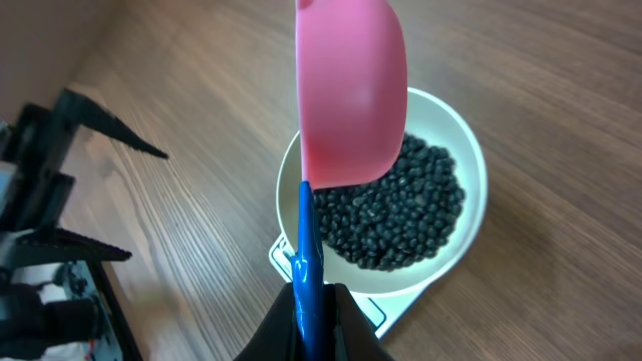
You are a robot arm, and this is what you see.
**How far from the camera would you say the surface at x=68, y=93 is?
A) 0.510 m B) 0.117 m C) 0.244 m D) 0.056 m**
C

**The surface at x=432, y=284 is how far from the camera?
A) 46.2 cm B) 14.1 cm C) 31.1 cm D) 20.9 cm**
C

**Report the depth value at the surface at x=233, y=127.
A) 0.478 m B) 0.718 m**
A

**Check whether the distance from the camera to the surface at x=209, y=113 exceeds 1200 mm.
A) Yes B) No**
B

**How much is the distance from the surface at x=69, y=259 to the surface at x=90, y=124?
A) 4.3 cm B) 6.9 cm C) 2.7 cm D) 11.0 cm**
D

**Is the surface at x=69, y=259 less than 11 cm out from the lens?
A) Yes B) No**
B

